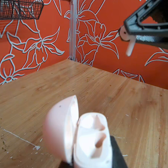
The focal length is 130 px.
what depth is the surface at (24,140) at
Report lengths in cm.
36.4 cm
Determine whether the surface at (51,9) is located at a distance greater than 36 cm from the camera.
Yes
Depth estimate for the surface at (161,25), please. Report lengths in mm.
134 mm
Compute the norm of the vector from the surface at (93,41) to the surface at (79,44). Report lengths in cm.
12.6 cm
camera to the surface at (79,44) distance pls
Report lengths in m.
0.929 m
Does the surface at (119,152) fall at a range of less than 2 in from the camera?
No
